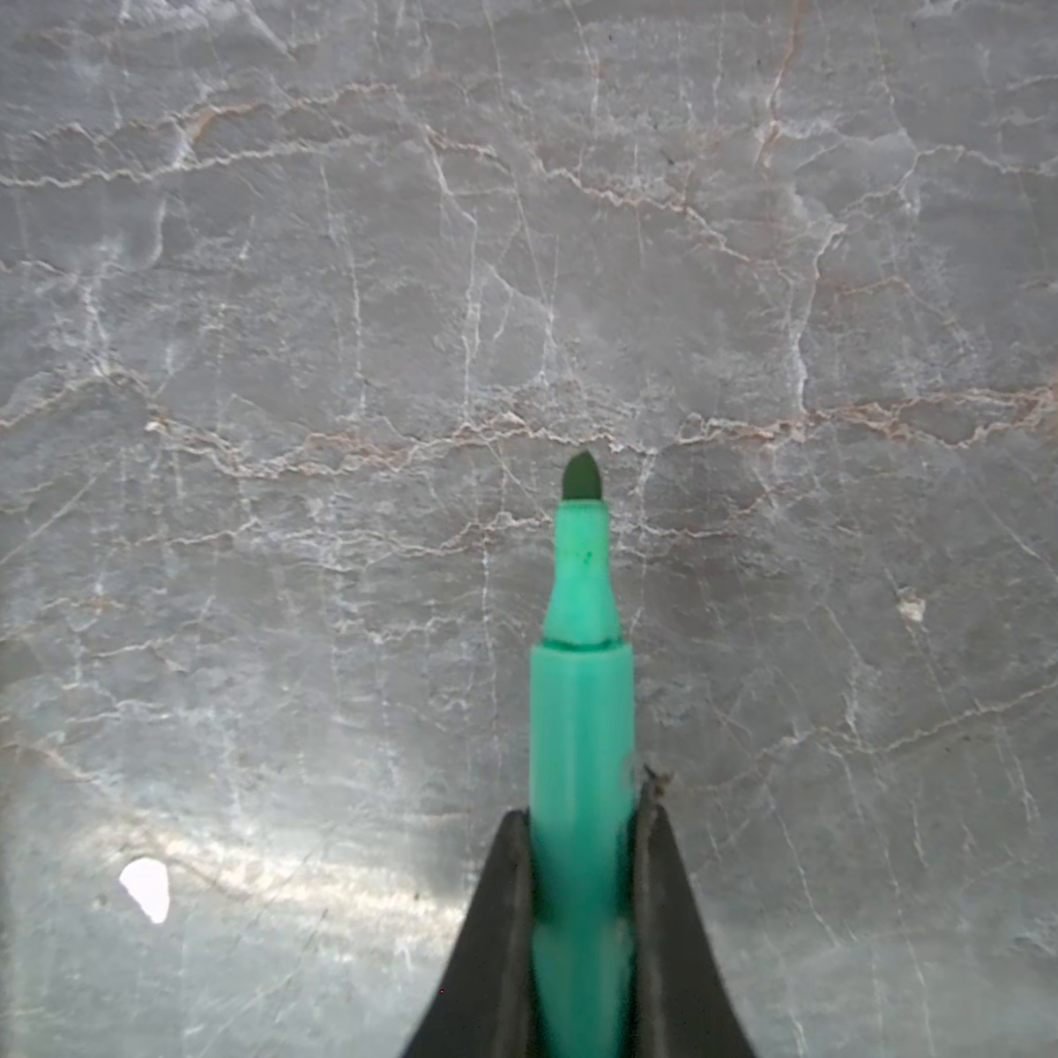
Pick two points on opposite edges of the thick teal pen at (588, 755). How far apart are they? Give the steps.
Actual size ≈ 1.3 cm
Edges: (530, 755), (632, 755)
Size in the image = 632 - 530 = 102 px
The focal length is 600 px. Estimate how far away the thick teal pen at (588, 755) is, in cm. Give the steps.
Distance from the camera = focal length · actual size / size in the image = 600 · 1.3 / 102 = 7.6 cm
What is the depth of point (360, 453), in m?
0.123
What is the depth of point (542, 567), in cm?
12.3
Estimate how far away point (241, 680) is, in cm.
12.0
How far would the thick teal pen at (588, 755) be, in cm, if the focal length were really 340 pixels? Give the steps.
Distance from the camera = focal length · actual size / size in the image = 340 · 1.3 / 102 = 4.3 cm
